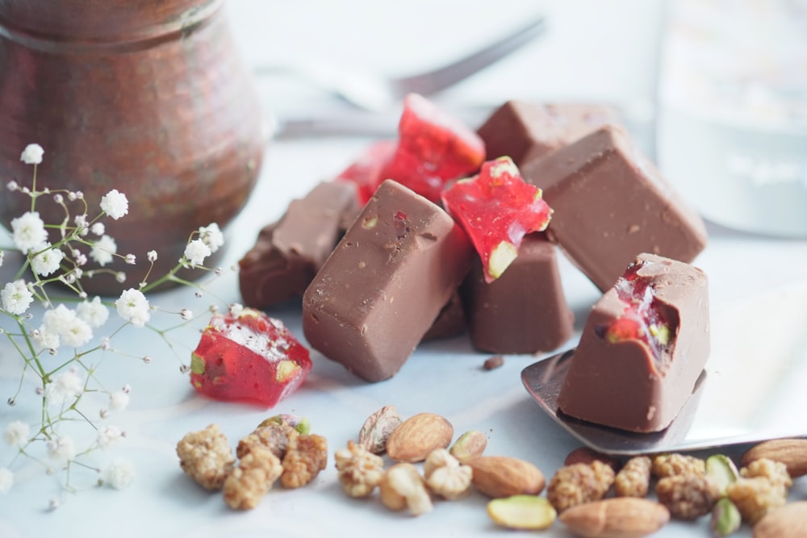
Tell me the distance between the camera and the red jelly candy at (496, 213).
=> 36.6cm.
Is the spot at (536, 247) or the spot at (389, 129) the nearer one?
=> The spot at (536, 247).
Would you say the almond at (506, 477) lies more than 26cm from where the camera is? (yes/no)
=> Yes.
